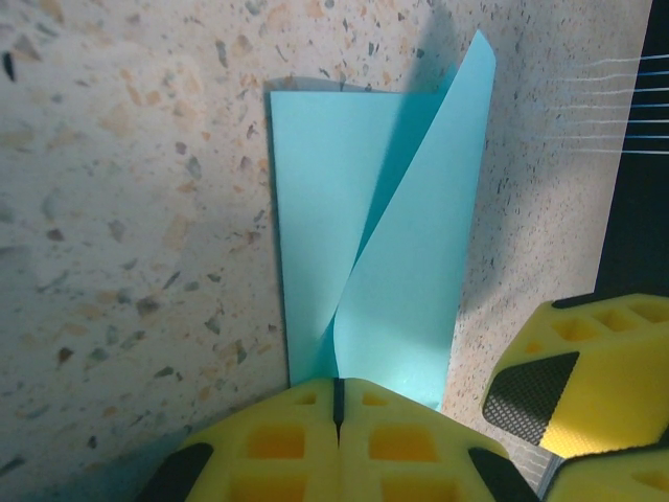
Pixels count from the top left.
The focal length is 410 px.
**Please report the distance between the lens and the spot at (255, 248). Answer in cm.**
7.3 cm

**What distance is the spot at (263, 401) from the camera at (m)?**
0.078 m

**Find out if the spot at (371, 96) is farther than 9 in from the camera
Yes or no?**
No

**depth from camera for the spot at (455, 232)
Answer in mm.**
127 mm

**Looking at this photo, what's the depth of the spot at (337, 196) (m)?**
0.086 m

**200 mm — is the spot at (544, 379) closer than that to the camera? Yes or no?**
Yes

